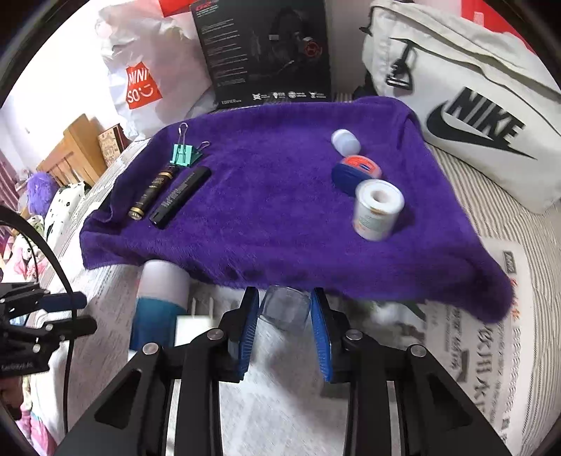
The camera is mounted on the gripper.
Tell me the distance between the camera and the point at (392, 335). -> 0.108 m
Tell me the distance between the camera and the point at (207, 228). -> 0.169 m
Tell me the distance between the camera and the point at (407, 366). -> 0.060 m
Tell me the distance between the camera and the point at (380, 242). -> 0.139 m
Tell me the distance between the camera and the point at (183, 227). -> 0.174 m
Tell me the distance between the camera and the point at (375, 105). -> 0.201 m
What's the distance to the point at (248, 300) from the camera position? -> 0.103 m
